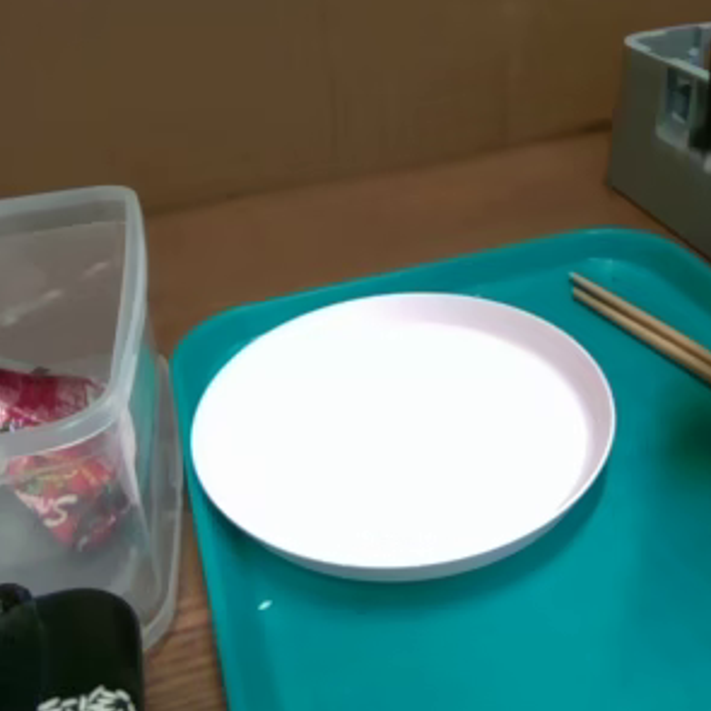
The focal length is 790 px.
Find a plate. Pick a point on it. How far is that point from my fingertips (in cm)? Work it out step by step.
Where the fingertips would meet: pixel (413, 629), depth ≈ 9.5 cm
Plate: pixel (406, 422), depth ≈ 36.8 cm
Forward = object depth - fingertip depth = 36.8 - 9.5 = 27.3 cm
Right of the fingertips ≈ -0.6 cm
Down from the fingertips ≈ -0.1 cm
Distance = √(forward² + right² + down²) = √(27.3² + (-0.6)² + (-0.1)²) = 27.3 cm
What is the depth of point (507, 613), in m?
0.286
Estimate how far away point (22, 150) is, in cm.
53.6
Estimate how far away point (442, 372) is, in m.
0.396
